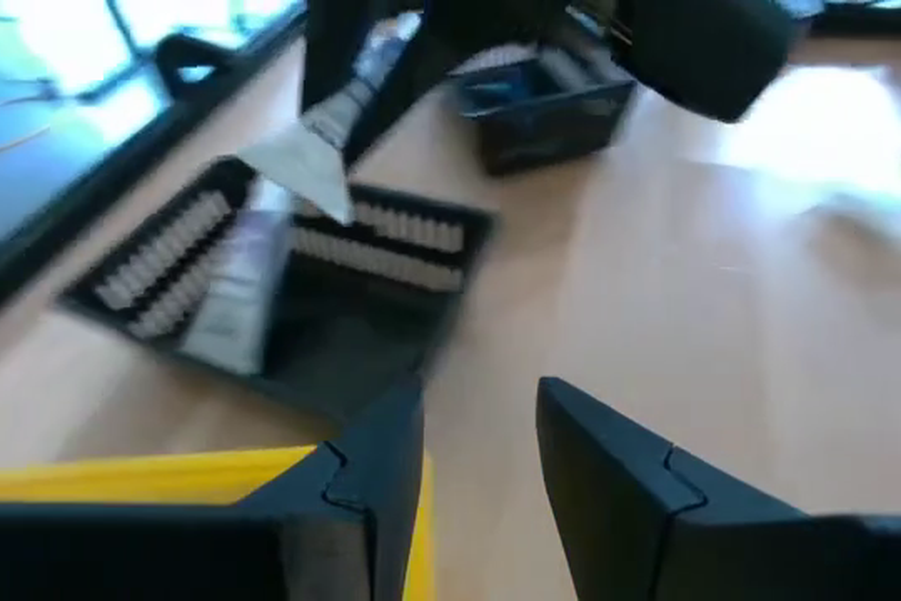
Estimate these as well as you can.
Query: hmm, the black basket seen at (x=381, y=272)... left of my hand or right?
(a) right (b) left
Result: (b) left
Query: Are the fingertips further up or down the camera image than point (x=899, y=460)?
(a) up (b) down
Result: (a) up
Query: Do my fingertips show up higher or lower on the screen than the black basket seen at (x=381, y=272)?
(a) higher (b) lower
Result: (b) lower
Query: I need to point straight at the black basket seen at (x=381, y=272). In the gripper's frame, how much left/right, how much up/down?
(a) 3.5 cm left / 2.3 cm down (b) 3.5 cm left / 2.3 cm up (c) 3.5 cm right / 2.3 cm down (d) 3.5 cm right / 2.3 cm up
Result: (a) 3.5 cm left / 2.3 cm down
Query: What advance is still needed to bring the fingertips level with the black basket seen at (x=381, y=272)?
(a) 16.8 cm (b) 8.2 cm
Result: (a) 16.8 cm
